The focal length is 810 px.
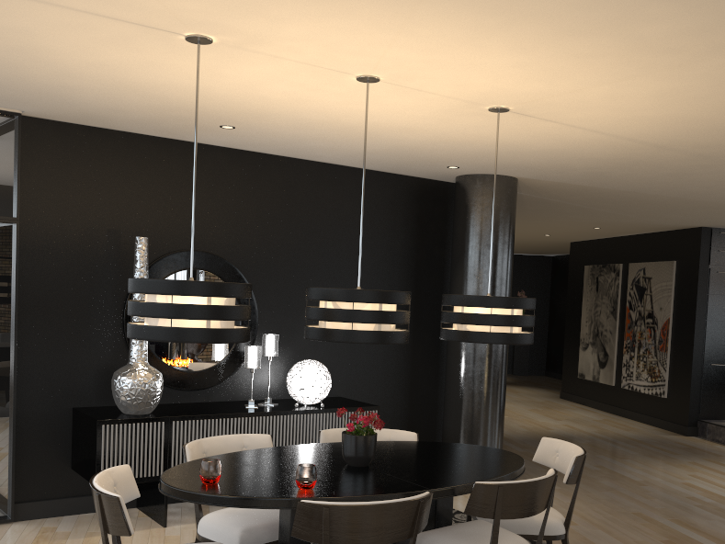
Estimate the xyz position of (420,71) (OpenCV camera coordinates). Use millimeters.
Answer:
(280, -960, 4002)

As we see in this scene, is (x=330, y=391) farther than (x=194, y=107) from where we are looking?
Yes

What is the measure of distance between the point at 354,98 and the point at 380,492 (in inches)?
87.1

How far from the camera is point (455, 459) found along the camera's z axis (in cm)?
440

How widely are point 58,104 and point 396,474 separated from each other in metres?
3.12

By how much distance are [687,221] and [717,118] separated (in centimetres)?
578

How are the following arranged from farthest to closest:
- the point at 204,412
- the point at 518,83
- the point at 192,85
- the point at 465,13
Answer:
1. the point at 204,412
2. the point at 192,85
3. the point at 518,83
4. the point at 465,13

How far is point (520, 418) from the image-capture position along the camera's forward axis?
1136 cm

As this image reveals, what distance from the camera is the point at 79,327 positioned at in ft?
18.8

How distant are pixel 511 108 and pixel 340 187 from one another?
8.24ft

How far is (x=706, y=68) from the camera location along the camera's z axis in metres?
3.71

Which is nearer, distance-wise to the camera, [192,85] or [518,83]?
[518,83]

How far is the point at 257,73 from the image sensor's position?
13.8ft

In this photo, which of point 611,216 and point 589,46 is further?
point 611,216

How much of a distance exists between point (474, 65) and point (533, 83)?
1.33ft

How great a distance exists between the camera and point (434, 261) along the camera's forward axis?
752 centimetres

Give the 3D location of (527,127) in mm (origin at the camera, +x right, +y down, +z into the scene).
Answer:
(1028, -893, 5119)

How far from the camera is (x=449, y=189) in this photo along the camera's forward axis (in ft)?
25.0

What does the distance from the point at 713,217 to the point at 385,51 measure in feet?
22.8

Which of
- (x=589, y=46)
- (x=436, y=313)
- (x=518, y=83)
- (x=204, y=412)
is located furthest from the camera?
(x=436, y=313)

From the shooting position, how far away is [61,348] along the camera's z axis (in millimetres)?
5656

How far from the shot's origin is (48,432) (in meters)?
5.60

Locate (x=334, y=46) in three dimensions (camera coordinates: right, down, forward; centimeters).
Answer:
(-12, -99, 368)
